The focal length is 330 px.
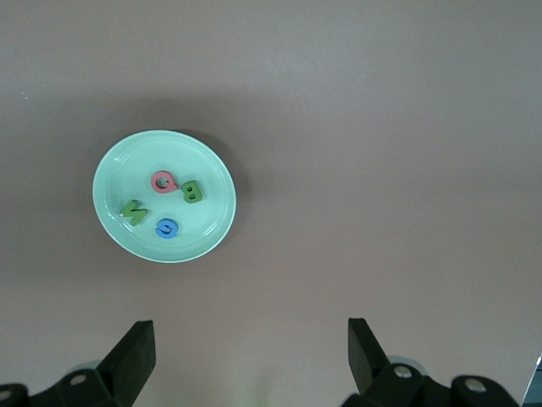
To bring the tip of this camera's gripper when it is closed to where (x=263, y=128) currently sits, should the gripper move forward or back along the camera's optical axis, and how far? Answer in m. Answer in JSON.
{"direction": "forward", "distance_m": 0.299}

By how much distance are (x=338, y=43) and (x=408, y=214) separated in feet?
0.919

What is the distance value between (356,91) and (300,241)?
0.238 meters

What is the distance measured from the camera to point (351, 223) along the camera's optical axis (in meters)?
0.522

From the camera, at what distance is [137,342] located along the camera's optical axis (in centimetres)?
13.0

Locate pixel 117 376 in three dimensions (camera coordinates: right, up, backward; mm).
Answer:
(-55, -60, -115)

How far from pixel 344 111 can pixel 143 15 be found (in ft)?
0.945

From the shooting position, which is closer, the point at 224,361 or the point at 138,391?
the point at 138,391

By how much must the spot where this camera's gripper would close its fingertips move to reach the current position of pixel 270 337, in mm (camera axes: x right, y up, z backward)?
(7, -178, -425)

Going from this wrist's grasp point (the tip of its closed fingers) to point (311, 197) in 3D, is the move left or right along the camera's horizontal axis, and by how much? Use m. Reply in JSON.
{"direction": "right", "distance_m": 0.069}

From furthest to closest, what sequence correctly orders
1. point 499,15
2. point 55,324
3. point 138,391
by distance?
point 55,324 → point 499,15 → point 138,391

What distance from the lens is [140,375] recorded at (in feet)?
0.434

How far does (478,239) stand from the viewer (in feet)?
1.800

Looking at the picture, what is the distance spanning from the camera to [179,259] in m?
0.497

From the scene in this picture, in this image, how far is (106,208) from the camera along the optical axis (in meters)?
0.468

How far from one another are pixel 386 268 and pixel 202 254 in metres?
0.307

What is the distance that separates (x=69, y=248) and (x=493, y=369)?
2.686 feet

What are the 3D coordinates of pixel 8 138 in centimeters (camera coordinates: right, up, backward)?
(-36.3, 9.1, -44.5)

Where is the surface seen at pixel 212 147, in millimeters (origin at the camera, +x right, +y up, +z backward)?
(-87, 81, -468)

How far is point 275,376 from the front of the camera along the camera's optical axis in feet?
2.041

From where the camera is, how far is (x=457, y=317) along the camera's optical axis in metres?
0.603

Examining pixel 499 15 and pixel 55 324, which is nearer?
pixel 499 15

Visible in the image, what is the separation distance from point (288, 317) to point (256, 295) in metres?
0.074

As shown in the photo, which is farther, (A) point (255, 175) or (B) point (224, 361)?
(B) point (224, 361)

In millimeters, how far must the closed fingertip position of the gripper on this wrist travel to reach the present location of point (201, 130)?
349

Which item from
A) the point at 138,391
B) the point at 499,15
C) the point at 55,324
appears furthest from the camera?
the point at 55,324

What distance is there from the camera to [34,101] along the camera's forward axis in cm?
43.1
